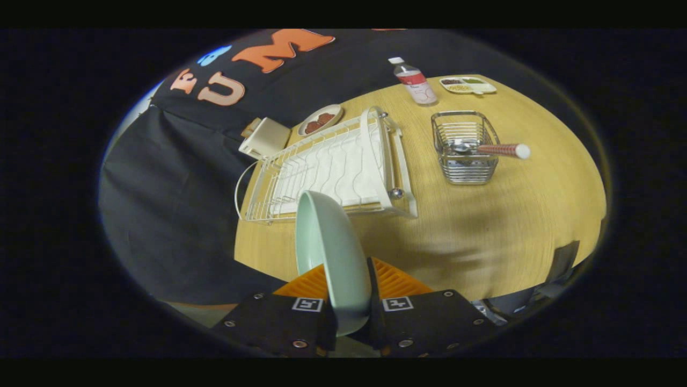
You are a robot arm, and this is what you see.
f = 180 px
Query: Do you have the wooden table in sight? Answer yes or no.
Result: Yes.
